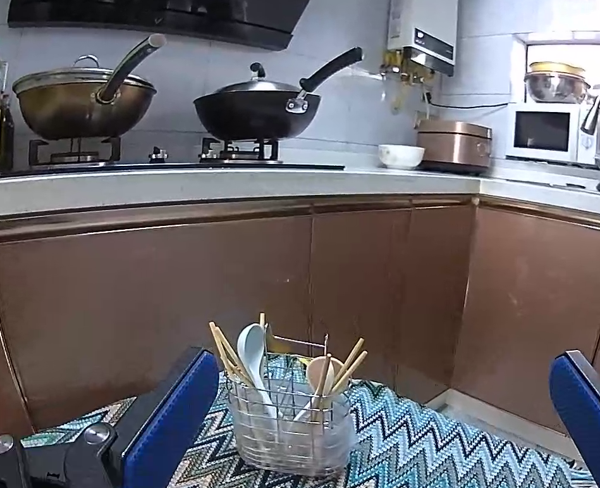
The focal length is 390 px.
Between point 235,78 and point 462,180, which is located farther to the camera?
point 235,78

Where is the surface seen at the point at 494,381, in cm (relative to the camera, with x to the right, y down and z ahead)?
(59.4, 44.2, 106.3)

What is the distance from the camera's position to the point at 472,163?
140.4cm

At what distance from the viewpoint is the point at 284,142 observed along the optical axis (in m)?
1.32

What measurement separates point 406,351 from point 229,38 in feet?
3.43

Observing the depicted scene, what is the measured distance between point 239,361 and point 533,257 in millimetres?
865

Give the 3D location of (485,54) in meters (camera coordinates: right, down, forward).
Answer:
(0.806, -0.879, 1.482)

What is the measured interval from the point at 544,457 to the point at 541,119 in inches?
54.07

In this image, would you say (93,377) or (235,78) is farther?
(235,78)

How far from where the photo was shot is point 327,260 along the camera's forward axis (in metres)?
0.77

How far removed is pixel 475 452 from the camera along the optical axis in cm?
43.3

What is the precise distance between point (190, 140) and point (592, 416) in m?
1.19

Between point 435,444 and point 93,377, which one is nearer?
point 435,444

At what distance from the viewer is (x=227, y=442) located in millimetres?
478

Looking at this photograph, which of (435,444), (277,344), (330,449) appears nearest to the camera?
(330,449)

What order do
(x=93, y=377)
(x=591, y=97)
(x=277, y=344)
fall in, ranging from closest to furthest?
(x=93, y=377)
(x=277, y=344)
(x=591, y=97)

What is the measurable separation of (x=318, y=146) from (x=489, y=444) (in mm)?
1162

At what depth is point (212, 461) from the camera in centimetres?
43.7

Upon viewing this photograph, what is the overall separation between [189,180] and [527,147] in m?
1.39

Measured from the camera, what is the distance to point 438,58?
1.46 m

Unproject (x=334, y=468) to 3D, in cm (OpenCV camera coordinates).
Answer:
(2.9, 26.9, 41.4)

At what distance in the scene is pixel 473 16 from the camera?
4.884ft

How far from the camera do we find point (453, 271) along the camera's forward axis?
106.5 centimetres
